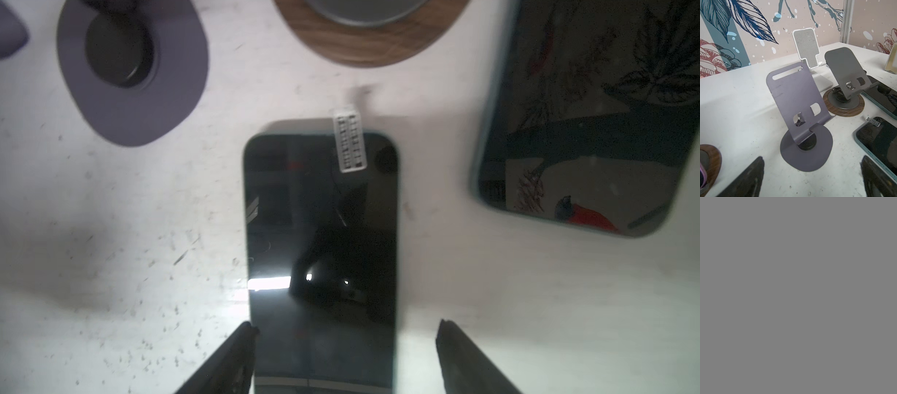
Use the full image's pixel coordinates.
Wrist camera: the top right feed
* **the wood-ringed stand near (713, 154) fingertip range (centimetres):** 16.7
